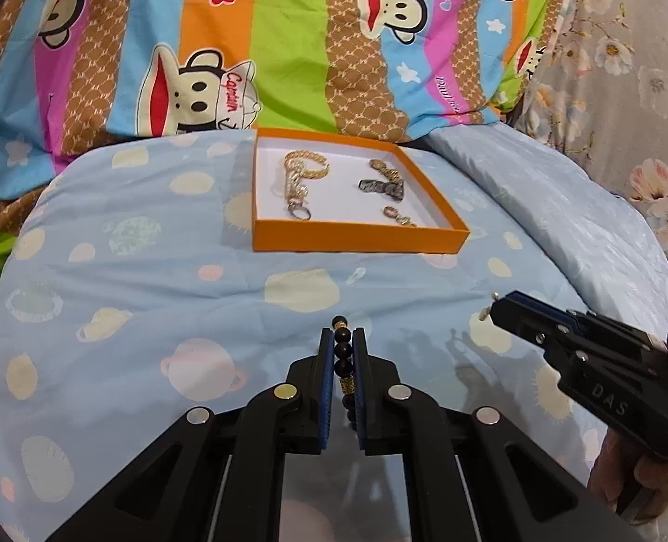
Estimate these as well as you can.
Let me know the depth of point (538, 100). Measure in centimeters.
79.7 cm
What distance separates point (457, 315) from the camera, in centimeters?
22.2 cm
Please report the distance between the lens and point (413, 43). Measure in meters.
0.502 m
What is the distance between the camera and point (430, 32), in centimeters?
49.7 cm
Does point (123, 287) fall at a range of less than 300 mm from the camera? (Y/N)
Y
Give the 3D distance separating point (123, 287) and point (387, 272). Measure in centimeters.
21.1 cm
